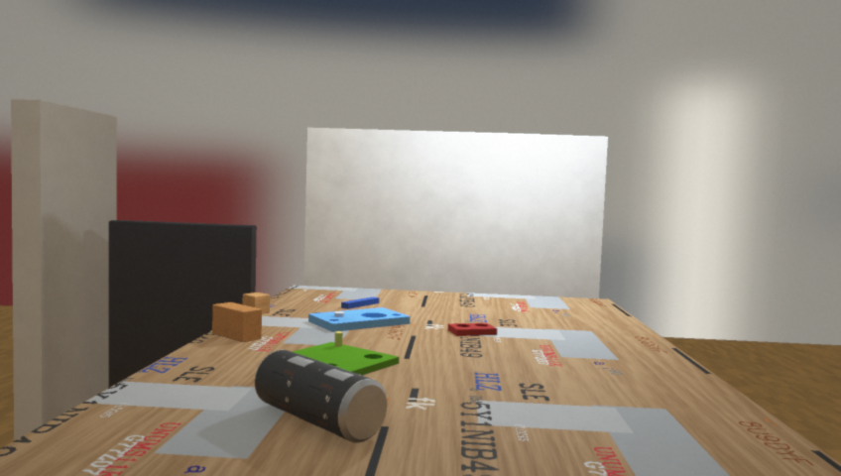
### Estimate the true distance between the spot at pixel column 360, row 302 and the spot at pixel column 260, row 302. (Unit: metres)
0.185

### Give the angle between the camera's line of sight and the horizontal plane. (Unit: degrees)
4

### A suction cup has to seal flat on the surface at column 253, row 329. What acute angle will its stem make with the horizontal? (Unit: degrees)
0

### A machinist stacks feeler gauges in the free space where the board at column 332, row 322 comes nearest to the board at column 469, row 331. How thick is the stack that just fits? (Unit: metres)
0.068

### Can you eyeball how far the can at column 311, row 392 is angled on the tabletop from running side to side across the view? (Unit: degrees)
44

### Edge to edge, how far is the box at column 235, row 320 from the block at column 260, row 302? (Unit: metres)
0.118

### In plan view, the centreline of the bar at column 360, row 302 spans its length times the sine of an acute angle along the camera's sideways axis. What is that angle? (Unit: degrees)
36

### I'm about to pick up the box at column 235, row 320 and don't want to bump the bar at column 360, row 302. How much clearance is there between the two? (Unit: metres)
0.249

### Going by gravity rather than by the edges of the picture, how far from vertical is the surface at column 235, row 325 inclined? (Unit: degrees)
0

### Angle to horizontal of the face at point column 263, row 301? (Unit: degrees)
90

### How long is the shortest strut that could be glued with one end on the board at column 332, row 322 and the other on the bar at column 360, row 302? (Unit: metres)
0.069

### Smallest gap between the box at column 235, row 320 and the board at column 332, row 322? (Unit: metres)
0.108

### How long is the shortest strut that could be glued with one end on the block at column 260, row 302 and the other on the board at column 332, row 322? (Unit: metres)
0.095

